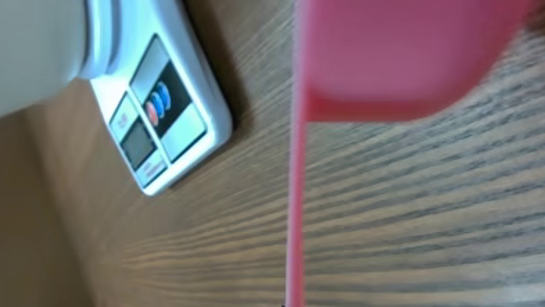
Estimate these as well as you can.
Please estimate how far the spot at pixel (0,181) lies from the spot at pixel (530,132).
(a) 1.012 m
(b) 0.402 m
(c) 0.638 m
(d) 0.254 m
(a) 1.012 m
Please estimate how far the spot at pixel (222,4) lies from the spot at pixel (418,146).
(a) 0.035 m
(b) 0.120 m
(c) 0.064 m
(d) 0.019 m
(b) 0.120 m
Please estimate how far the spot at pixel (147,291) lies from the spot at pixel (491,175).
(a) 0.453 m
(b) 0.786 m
(a) 0.453 m
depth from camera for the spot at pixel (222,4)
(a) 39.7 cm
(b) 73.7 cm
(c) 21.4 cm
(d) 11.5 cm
(c) 21.4 cm
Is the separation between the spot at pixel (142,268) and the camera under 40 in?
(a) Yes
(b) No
(a) Yes
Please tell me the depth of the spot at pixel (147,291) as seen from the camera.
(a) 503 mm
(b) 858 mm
(a) 503 mm
